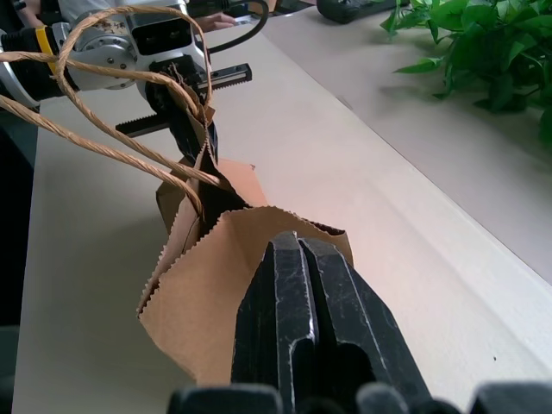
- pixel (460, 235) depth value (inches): 11
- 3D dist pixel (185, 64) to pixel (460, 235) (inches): 10
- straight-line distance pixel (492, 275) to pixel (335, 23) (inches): 21
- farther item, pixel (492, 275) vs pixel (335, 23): pixel (335, 23)
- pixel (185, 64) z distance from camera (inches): 10
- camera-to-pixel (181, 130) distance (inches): 10
